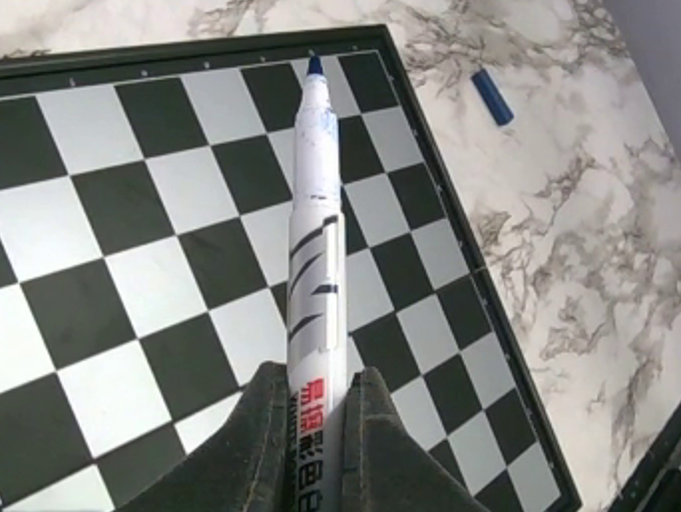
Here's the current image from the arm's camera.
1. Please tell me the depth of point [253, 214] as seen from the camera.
about 37.0 cm
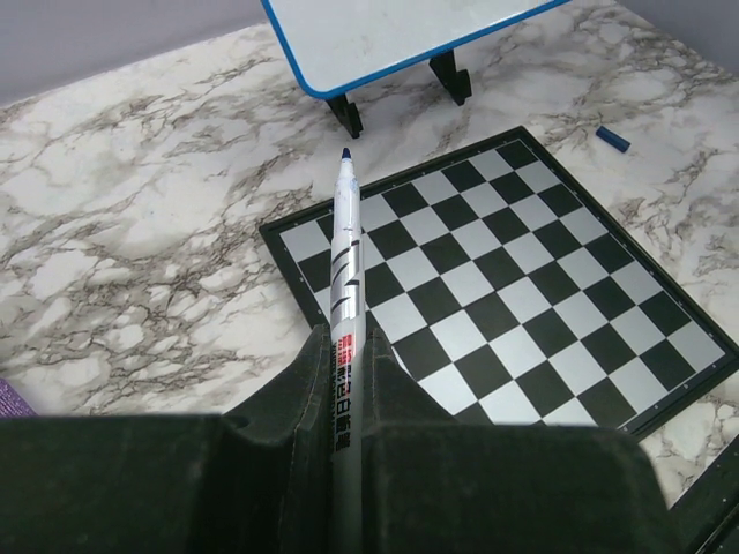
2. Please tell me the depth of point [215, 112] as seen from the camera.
about 52.1 cm
